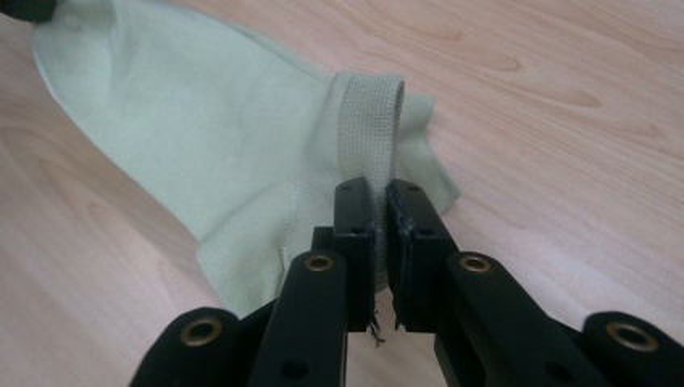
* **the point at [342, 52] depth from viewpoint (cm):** 23.1
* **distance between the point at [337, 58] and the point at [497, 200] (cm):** 13.3
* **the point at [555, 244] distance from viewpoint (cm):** 18.2
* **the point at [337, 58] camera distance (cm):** 22.9
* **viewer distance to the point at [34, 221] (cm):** 19.8
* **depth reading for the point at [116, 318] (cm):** 17.7
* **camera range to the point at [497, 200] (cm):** 19.2
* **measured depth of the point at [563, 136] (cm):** 20.4
